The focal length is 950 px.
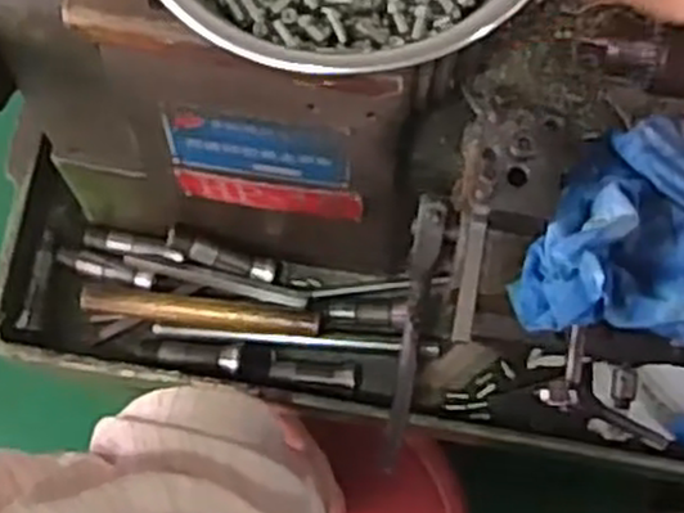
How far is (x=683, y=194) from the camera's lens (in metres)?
0.434

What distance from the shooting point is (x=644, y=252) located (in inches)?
17.10

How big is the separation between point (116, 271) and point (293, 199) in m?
0.175

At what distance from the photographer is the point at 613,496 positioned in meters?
1.185

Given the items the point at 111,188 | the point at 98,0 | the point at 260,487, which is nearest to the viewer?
the point at 98,0

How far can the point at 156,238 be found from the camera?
669mm

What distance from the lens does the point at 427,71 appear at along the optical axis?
0.447m

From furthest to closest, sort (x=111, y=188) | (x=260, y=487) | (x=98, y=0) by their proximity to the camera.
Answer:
(x=111, y=188)
(x=260, y=487)
(x=98, y=0)

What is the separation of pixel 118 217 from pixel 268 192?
0.147 meters

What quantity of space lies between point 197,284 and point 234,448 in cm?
18.4

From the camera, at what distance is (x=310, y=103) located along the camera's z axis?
18.65 inches

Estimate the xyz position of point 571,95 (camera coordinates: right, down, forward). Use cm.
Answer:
(12.4, -8.7, 52.2)

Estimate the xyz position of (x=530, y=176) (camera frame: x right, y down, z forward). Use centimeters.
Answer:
(8.5, -3.6, 43.3)

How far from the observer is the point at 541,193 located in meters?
0.432

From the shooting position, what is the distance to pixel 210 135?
0.509 meters

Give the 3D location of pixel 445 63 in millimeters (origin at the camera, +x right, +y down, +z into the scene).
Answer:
(48, -90, 453)

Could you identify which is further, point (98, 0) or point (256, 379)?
point (256, 379)

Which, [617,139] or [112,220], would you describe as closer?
[617,139]

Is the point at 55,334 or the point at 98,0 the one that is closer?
the point at 98,0

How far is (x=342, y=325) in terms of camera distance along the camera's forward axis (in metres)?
0.659

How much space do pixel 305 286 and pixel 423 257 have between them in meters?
0.145

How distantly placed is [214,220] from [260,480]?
20.3 centimetres

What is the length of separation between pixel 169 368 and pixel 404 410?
6.39 inches
